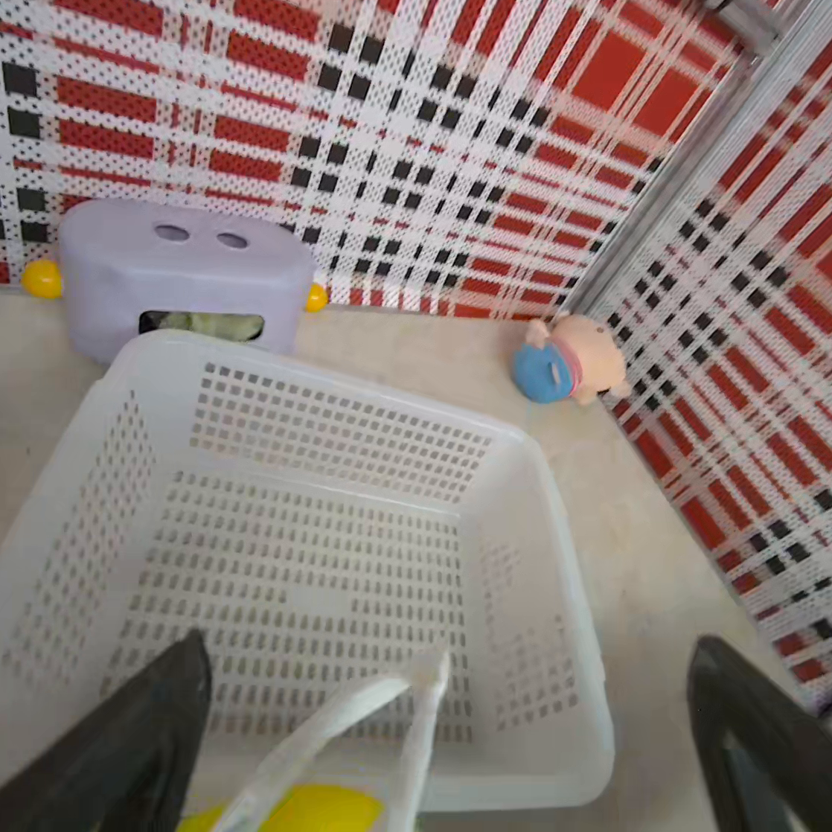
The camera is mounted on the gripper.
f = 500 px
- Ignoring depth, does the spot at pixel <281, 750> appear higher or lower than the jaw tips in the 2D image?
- lower
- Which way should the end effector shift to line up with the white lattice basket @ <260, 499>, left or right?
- left
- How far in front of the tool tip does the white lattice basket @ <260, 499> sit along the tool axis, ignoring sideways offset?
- 280 mm
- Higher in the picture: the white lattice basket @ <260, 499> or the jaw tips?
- the white lattice basket @ <260, 499>
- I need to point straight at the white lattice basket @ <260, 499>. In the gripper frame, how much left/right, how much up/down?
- left: 158 mm, down: 192 mm
